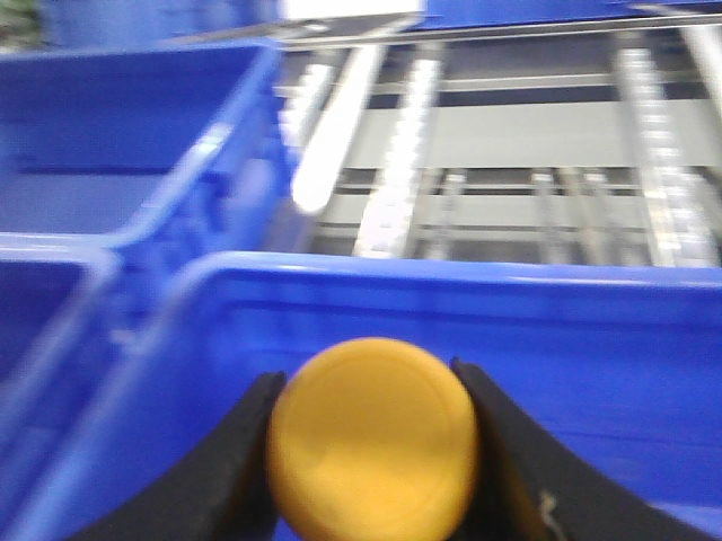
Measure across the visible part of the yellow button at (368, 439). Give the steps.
Real size ≈ 3.5 cm
Endpoints: (269, 439), (477, 439)
Apparent size = 477 - 269 = 208 px
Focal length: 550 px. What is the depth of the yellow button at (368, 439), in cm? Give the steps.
Depth = focal length * real size / apparent size = 550 * 3.5 / 208 = 9.3 cm
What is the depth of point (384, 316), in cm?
33.8
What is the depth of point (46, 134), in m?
0.716
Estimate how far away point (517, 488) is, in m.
0.073
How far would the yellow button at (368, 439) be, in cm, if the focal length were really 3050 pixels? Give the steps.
Depth = focal length * real size / apparent size = 3050 * 3.5 / 208 = 51.3 cm
